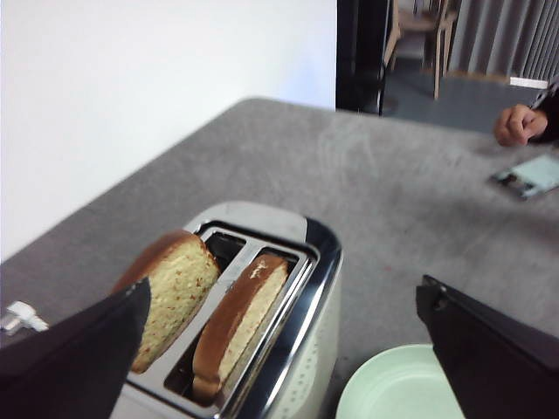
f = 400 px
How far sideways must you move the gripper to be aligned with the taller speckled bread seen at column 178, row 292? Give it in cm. 8.5 cm to the left
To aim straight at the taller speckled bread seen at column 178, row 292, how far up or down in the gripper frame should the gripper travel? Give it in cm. 9.9 cm down
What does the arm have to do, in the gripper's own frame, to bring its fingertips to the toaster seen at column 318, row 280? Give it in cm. 2.6 cm to the right, then 9.5 cm down, then 16.7 cm forward
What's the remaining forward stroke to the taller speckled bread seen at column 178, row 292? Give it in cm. 15.5 cm
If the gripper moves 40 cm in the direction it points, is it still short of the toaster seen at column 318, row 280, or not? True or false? false
